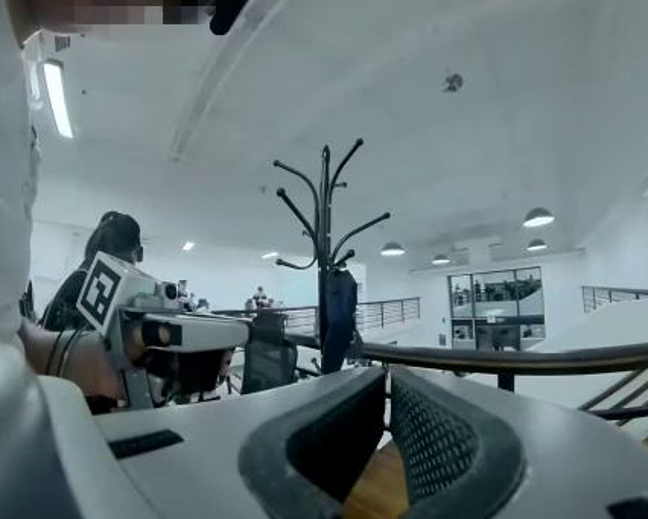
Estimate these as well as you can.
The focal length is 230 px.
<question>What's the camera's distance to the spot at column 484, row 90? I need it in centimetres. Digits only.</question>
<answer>190.1</answer>
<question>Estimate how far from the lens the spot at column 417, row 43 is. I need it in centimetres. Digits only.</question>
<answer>163.3</answer>
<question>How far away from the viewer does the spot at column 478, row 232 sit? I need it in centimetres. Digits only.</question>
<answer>500.3</answer>
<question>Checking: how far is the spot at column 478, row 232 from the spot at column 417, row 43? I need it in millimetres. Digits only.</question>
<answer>4827</answer>
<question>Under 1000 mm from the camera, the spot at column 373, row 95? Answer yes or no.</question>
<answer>no</answer>
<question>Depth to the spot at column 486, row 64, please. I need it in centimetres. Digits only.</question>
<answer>159.7</answer>
